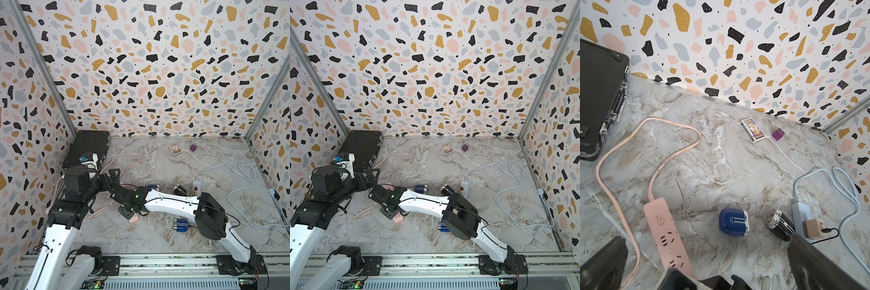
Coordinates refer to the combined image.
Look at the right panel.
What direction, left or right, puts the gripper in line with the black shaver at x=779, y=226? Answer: right
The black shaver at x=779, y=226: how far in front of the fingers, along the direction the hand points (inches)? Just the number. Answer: 9
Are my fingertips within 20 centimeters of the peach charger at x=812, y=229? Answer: No
